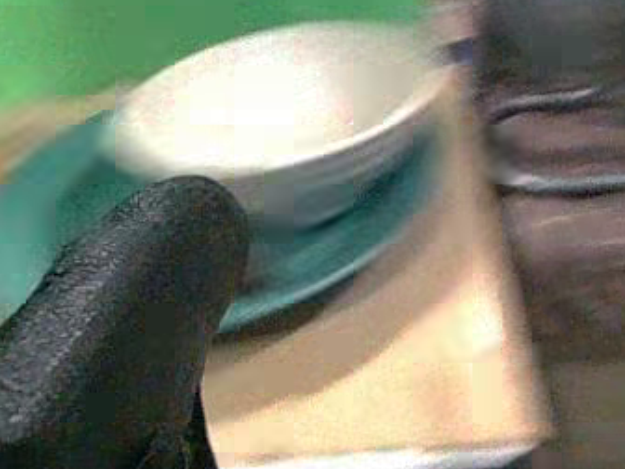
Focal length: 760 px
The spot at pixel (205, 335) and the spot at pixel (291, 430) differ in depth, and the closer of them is the spot at pixel (205, 335).
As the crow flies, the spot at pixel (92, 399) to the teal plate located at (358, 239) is 26.9 centimeters.
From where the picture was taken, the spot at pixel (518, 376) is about 29.3 centimeters away.
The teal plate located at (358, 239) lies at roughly 33.4 centimeters from the camera.
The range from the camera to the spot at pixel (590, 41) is 83.3 centimeters.
